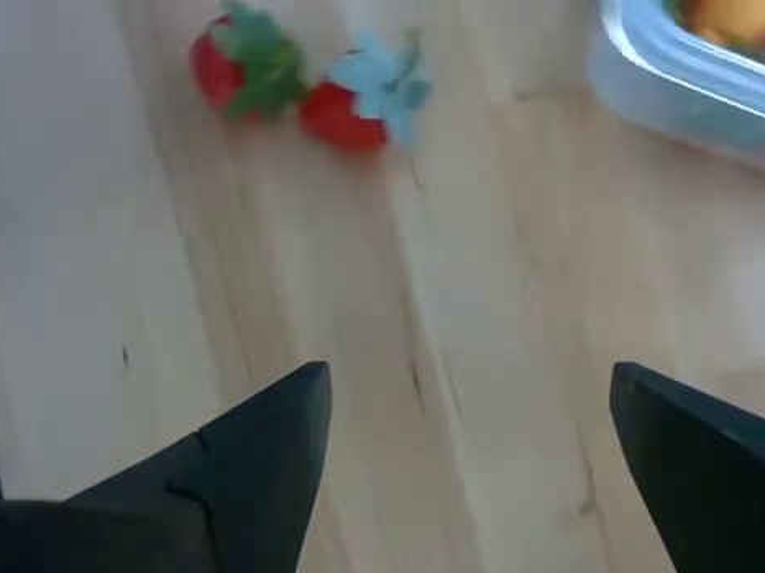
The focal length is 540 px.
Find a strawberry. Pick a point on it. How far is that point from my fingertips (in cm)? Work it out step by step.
Where the fingertips would meet: pixel (489, 387), depth ≈ 10.9 cm
Strawberry: pixel (247, 56), depth ≈ 16.3 cm
Ahead = object depth - fingertip depth = 16.3 - 10.9 = 5.4 cm
Right of the fingertips ≈ -6.9 cm
Down from the fingertips ≈ -9.2 cm
Straight-line distance = √(ahead² + right² + down²) = √(5.4² + (-6.9)² + (-9.2)²) = 12.7 cm
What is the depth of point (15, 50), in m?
0.18
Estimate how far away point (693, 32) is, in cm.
20.0
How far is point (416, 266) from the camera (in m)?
0.19
